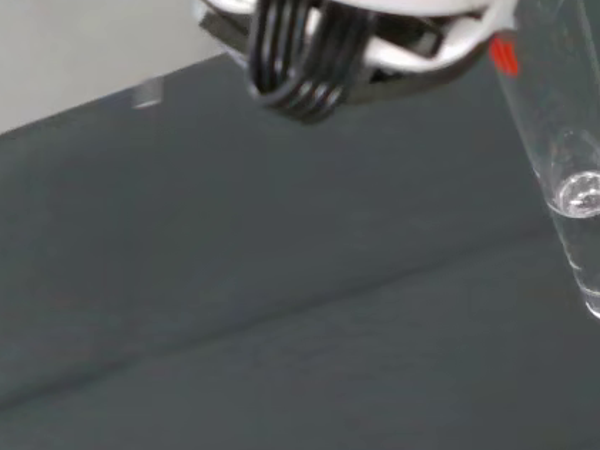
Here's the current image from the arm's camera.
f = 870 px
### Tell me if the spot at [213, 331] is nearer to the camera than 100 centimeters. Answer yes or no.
yes

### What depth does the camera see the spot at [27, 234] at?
approx. 74.1 centimeters

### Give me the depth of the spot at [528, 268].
approx. 53.4 centimeters

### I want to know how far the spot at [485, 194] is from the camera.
approx. 58.9 centimeters

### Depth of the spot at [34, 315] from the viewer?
approx. 66.9 centimeters

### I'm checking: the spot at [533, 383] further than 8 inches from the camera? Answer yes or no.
yes

